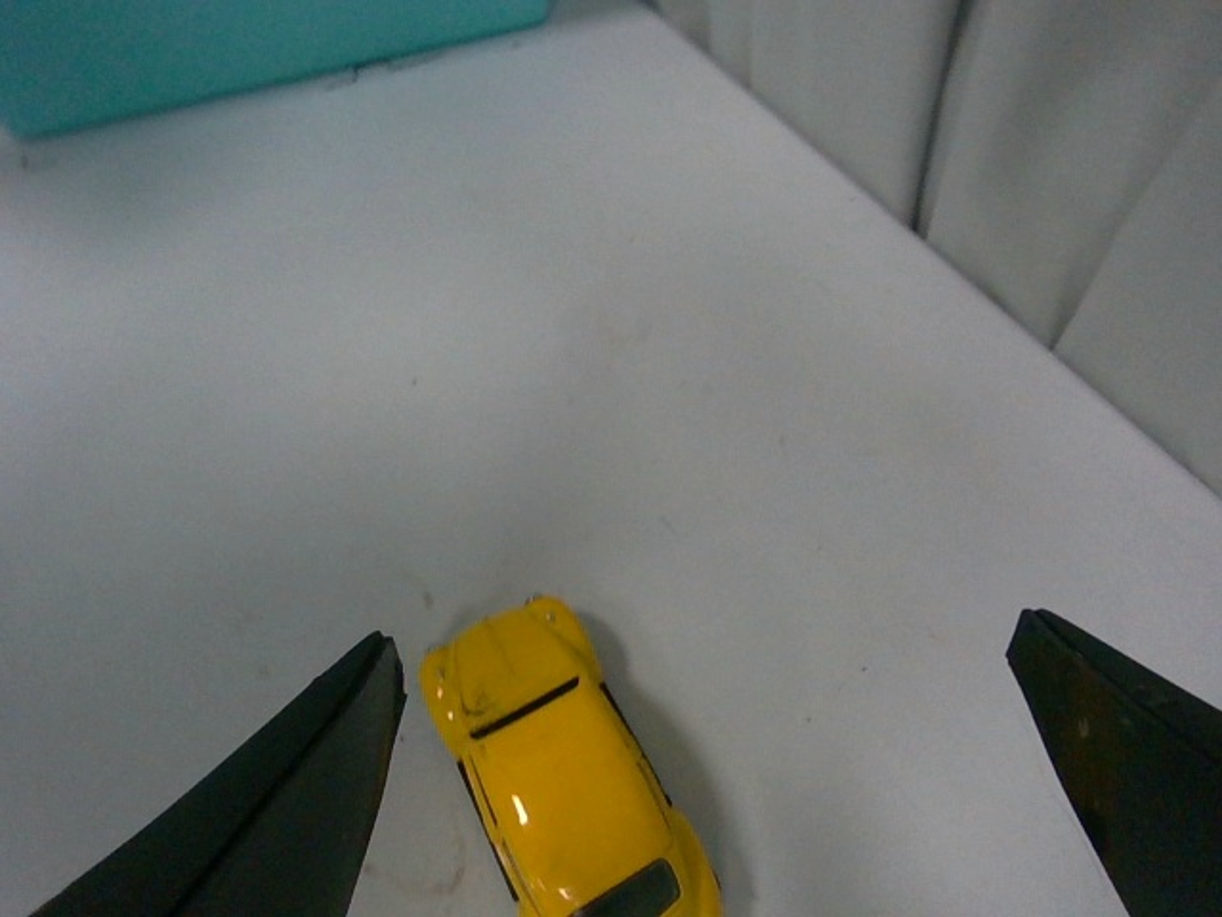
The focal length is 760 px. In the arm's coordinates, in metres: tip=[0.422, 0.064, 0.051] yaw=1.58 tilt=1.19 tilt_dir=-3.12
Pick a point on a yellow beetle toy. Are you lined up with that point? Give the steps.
Yellow beetle toy: at (560, 768)
Spot straight below the gripper: (645, 812)
Gap right in the picture ≈ -0.020 m
Gap up in the picture ≈ 0.009 m
Picture right, in the arm's axes = (cos(yaw), sin(yaw)) = (cos(1.58), sin(1.58)) = (-0.009, 1.000)
Picture up, in the arm's axes = (-sin(yaw), cos(yaw)) = (-1.000, -0.009)
Move = gap right × picture right + gap up × picture up = -0.020 × (-0.009, 1.000) + 0.009 × (-1.000, -0.009) = (-0.009, -0.020) m
Goal = tip + move = (0.422, 0.064) + (-0.009, -0.020) = (0.413, 0.044) m
Length of the move = √((-0.009)² + (-0.020)²) = 0.022 m
Lined up (within 0.02 m)? 0.022 ≥ 0.02, so no
